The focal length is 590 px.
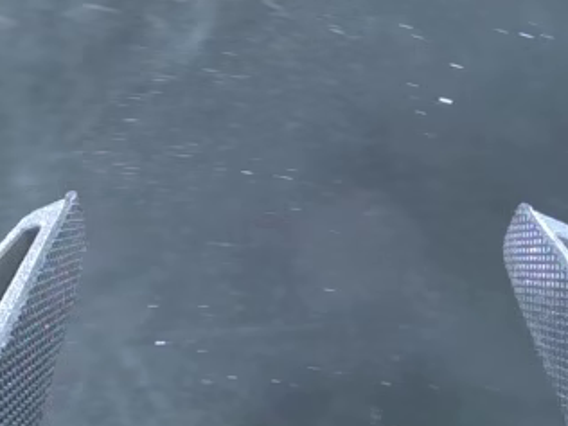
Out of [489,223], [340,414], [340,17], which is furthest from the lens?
[340,17]

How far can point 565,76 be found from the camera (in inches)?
12.18

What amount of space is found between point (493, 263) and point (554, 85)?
9.8cm

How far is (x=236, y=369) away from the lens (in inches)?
10.64

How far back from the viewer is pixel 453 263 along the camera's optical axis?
28.5 centimetres

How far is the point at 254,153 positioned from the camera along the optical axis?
294mm

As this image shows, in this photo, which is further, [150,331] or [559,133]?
[559,133]

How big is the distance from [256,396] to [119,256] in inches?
3.70

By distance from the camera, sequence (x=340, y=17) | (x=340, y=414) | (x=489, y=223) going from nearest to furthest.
1. (x=340, y=414)
2. (x=489, y=223)
3. (x=340, y=17)

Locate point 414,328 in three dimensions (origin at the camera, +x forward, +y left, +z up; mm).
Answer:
(278, -61, -55)

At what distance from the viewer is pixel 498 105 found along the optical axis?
304 mm

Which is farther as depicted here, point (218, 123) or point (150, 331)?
point (218, 123)

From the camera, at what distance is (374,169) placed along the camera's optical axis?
0.295 metres

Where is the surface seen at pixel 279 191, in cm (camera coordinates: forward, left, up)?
(29.0, 0.3, 1.0)

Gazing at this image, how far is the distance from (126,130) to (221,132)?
4.8 centimetres

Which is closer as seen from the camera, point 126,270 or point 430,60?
point 126,270

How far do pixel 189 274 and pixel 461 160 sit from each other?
0.477ft

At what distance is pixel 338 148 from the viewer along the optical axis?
0.972ft

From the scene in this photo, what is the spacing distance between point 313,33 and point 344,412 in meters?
0.191

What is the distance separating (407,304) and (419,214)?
0.045 metres

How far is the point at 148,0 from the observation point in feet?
1.018

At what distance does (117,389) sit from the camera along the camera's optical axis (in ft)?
0.872

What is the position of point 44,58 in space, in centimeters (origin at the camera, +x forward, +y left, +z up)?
(30.1, 12.5, 8.0)
